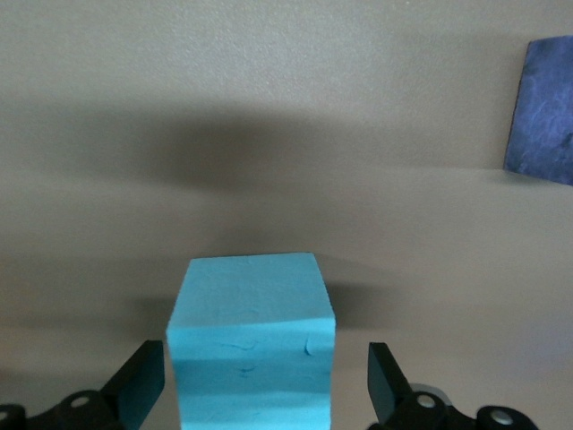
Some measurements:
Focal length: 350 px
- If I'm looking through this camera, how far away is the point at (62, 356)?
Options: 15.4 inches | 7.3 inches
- 7.3 inches
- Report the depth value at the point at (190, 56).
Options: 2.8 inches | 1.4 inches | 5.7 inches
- 5.7 inches
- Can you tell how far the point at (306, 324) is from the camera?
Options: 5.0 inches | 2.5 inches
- 5.0 inches
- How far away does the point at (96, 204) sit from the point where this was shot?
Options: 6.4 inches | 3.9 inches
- 6.4 inches
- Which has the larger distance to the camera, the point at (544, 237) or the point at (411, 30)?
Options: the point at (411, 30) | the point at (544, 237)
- the point at (544, 237)
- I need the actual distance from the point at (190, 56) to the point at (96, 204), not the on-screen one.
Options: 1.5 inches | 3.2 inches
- 3.2 inches
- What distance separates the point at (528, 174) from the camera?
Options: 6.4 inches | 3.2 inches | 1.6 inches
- 6.4 inches
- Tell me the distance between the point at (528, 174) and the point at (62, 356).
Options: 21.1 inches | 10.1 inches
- 10.1 inches
